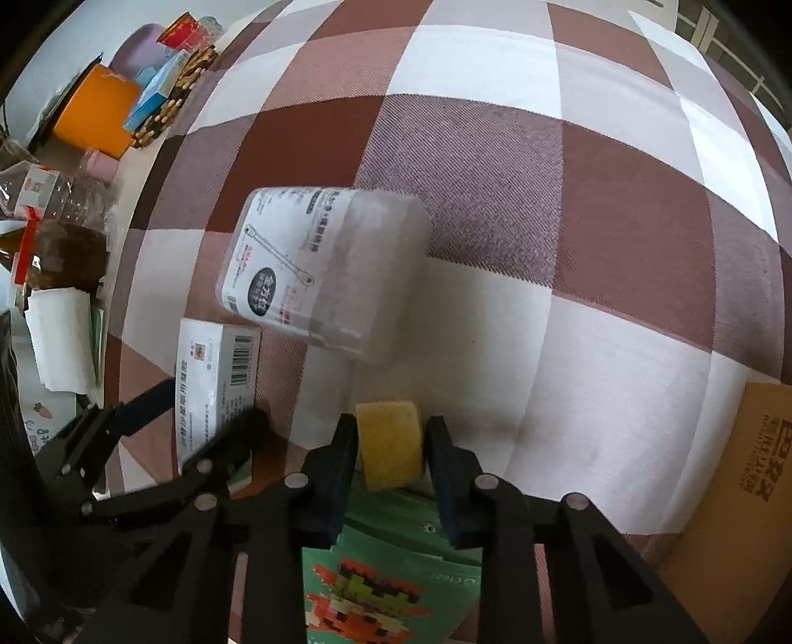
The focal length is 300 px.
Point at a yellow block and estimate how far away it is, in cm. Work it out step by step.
Pixel: (389, 428)
Opposite edges: (360, 448), (422, 441)
Apparent span = sqrt((422 - 360)**2 + (448 - 441)**2) = 62 px
True span ~ 2.3 cm
Distance = focal length * true span / apparent span = 300 * 2.3 / 62 = 11.1 cm
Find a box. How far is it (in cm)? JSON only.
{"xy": [218, 356], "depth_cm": 12.5}
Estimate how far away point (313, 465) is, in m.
0.087
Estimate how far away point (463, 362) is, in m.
0.122
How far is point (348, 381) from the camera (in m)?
0.135
